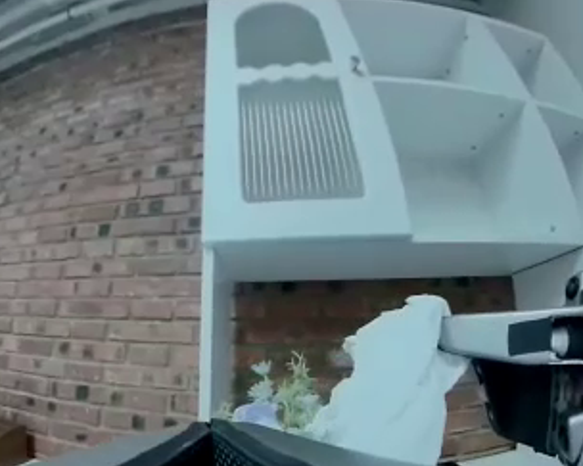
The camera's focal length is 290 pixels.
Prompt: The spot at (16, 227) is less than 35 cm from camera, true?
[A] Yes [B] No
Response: B

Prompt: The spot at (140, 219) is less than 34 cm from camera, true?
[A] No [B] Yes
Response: A

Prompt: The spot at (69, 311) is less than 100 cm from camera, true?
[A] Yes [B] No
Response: A

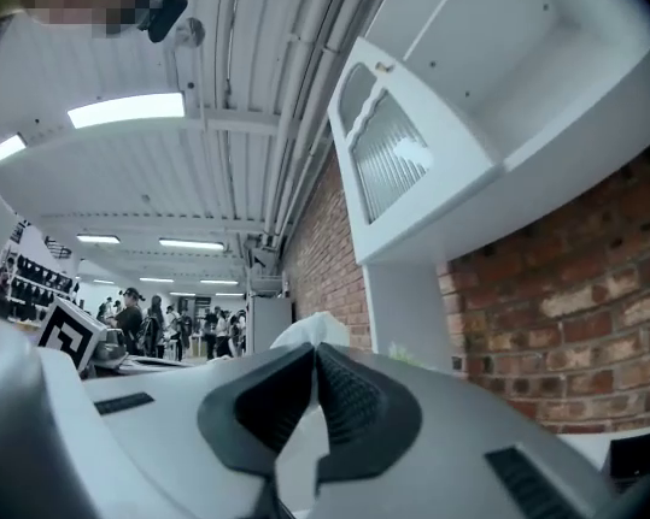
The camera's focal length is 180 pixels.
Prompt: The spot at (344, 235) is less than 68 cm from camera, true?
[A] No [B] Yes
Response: A

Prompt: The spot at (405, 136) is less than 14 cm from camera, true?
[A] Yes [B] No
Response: B

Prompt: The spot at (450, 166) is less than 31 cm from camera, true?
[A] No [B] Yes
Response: B

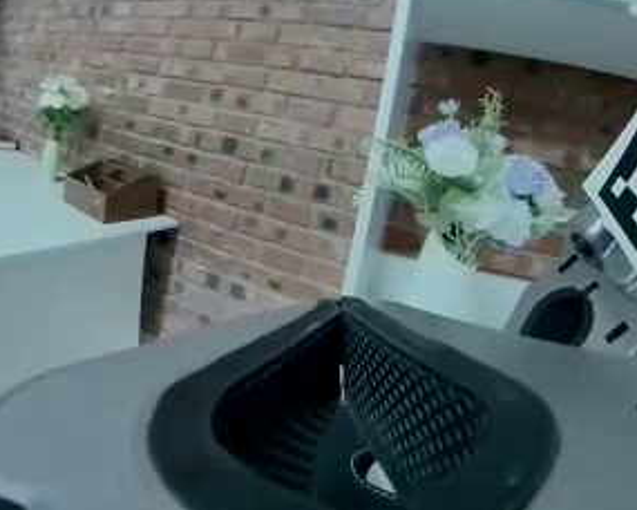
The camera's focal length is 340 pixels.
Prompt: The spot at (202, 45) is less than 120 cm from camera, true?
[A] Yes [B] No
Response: A

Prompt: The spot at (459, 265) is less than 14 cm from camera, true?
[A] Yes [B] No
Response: B

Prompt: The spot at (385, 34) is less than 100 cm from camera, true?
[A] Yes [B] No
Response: A

